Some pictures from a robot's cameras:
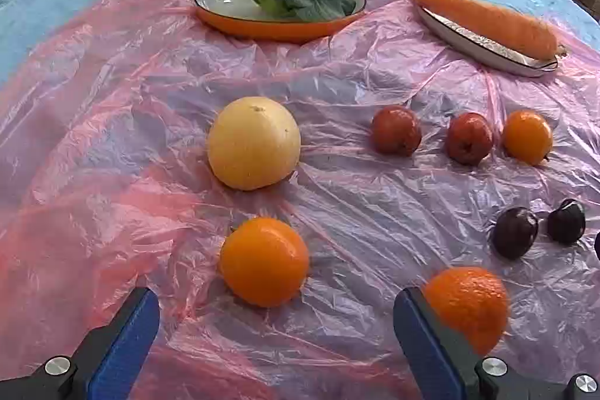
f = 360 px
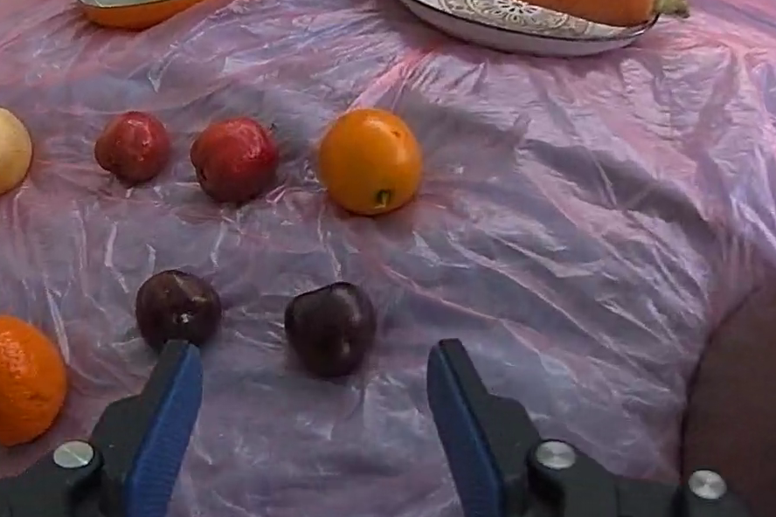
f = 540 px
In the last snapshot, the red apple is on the left.
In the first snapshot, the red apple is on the right.
